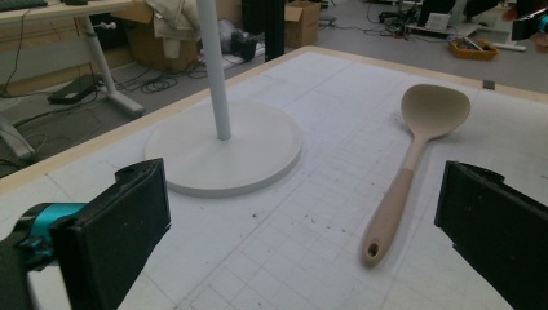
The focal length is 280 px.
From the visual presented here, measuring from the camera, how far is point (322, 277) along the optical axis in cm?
23.6

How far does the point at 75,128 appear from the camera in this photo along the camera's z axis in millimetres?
1686

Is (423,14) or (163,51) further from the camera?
(423,14)

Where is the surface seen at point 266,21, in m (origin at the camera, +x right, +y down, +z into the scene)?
(-0.040, -0.716, 1.496)

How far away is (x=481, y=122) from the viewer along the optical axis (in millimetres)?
433

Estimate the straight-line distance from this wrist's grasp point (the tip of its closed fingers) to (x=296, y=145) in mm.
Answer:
257

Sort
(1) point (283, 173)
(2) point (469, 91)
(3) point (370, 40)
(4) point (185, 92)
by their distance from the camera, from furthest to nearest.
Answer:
(3) point (370, 40) > (4) point (185, 92) > (2) point (469, 91) > (1) point (283, 173)

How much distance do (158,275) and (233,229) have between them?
0.076m

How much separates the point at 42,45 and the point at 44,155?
0.679m

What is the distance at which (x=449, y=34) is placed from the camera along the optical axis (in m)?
2.955

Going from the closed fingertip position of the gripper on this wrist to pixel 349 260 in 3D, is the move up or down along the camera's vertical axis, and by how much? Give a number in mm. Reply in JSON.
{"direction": "down", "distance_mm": 86}

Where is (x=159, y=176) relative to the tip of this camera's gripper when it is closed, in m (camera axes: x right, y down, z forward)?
(-0.044, -0.001, -0.028)

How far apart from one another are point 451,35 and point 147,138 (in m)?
3.498

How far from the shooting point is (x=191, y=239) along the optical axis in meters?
0.267

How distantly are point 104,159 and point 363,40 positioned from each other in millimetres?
3143

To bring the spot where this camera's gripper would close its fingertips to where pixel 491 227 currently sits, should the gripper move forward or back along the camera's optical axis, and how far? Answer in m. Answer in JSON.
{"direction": "back", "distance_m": 0.046}

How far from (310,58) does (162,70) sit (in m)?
2.062

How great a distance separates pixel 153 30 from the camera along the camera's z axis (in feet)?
7.093

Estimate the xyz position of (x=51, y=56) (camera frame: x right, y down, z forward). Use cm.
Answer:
(-133.7, -59.3, 166.6)

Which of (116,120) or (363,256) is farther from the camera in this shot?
(116,120)

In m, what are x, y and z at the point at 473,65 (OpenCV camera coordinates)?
(1.746, -0.788, 2.437)

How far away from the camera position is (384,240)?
247 mm

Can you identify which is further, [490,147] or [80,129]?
[80,129]

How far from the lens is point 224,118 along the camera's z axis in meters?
0.363

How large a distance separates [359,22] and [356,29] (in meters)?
0.340

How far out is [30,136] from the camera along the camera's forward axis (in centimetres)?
162.2

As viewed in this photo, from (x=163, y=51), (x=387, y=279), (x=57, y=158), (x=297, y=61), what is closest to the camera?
(x=387, y=279)
